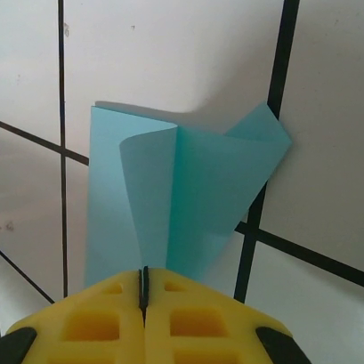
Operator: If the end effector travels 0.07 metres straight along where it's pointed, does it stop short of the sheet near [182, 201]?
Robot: no
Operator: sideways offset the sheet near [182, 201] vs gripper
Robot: Something like 0.013 metres right.
